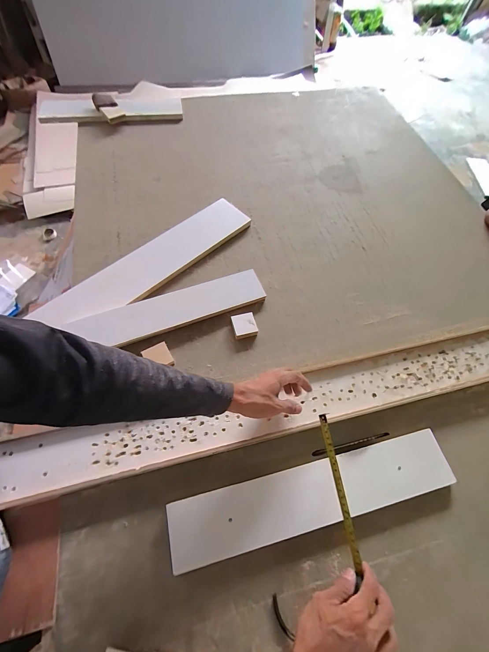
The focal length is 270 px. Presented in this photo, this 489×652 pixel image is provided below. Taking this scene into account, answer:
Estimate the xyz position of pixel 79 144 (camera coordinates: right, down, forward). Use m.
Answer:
(-0.542, -0.597, 0.893)

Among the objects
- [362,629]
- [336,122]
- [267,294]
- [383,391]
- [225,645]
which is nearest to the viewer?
[362,629]

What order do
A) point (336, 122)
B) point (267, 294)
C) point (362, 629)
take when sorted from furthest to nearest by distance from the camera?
point (336, 122) > point (267, 294) > point (362, 629)

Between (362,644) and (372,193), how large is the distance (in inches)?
38.39

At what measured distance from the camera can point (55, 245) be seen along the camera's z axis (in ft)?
5.726

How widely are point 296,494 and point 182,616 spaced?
0.785ft

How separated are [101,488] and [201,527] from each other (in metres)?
0.188

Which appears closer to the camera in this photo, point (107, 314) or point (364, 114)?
point (107, 314)

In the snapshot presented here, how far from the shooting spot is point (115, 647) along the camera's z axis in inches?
14.95

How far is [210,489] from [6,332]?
0.384m

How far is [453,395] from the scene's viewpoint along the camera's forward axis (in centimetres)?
56.9

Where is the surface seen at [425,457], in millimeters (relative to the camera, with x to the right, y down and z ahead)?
(332, 240, 498)

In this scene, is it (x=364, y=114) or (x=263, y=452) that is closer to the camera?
(x=263, y=452)

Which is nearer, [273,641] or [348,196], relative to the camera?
[273,641]

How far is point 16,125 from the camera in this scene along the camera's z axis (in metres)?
1.982

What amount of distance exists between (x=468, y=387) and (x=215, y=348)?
1.773 ft

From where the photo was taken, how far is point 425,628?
412 mm

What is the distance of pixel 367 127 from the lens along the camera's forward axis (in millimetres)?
983

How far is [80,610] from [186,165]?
3.285 feet

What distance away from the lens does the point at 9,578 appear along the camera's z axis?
1.347ft

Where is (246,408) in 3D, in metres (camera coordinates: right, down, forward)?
(0.002, 0.126, 0.413)

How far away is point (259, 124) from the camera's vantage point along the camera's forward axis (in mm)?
983

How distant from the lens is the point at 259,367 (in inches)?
22.96
